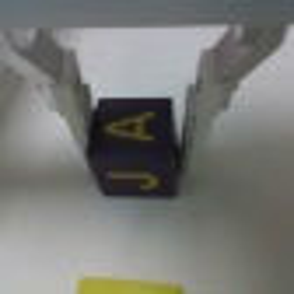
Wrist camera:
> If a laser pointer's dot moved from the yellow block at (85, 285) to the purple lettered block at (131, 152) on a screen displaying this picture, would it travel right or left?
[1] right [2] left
1
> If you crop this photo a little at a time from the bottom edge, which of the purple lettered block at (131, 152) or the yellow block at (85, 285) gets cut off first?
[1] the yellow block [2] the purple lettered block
1
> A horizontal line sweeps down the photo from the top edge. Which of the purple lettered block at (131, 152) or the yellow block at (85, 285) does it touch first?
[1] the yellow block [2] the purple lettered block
2
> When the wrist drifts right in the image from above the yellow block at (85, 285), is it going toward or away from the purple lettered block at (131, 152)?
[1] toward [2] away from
1
